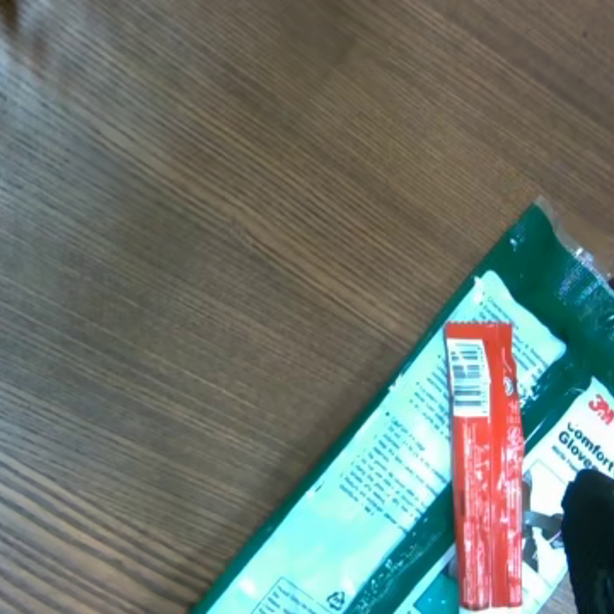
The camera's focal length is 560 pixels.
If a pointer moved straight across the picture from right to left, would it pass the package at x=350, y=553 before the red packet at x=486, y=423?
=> No
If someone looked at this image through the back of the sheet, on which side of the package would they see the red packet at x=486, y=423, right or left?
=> Left
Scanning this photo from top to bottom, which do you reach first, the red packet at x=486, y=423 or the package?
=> The red packet
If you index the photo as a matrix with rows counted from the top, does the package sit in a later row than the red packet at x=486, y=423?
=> Yes
